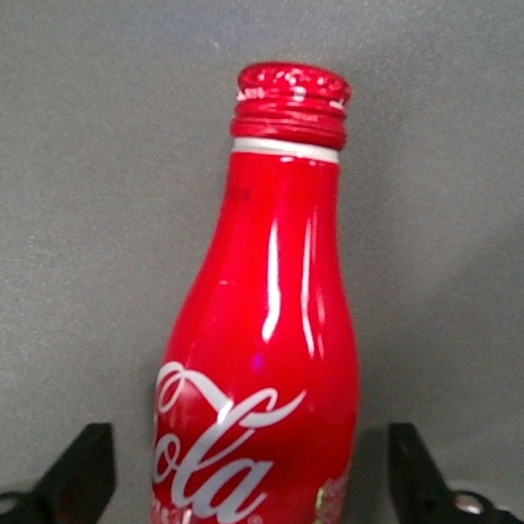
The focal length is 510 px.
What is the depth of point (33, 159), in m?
0.149
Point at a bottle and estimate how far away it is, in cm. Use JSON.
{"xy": [265, 340], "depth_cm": 10.9}
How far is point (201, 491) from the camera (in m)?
0.109
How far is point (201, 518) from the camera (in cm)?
11.0
